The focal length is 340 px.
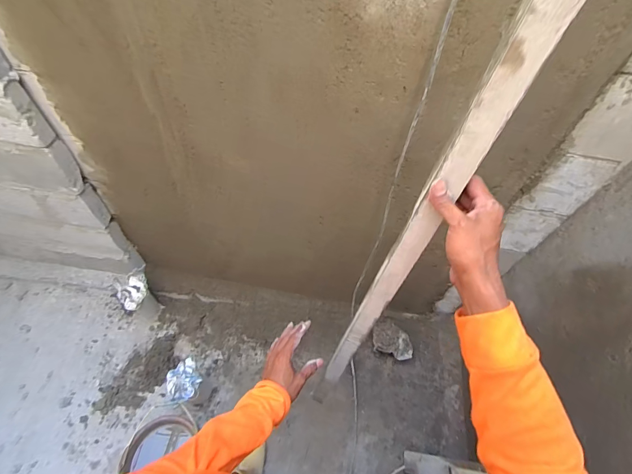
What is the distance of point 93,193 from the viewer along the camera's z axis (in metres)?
1.190

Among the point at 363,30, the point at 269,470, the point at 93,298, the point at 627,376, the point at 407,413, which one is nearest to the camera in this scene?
the point at 363,30

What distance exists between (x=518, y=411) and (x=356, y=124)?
2.224 ft

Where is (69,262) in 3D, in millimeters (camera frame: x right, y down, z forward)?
(-1118, 117, 1536)

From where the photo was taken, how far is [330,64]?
0.728 meters

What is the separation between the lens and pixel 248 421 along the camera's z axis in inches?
21.15

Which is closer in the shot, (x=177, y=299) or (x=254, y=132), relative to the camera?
(x=254, y=132)

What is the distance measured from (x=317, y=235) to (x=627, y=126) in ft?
2.929

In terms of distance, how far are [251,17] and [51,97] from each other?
0.629 meters

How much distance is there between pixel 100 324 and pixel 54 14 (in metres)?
1.252

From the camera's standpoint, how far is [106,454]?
4.189 feet

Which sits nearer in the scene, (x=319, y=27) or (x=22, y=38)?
(x=319, y=27)

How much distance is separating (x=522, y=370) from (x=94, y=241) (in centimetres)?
151.5

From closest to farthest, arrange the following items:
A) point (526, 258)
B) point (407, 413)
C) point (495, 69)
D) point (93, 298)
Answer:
point (495, 69), point (526, 258), point (407, 413), point (93, 298)

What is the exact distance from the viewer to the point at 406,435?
4.537 ft

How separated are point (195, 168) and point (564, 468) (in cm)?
104.0

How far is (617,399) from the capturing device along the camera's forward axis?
745 millimetres

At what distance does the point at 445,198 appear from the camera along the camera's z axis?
15.25 inches

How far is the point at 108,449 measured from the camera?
4.215 ft

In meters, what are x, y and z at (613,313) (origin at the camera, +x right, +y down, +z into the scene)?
(0.697, 0.180, 0.793)

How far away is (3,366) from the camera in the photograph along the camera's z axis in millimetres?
1407

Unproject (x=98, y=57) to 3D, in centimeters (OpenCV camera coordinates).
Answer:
(-52.7, -43.4, 82.1)

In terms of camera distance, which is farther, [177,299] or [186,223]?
[177,299]
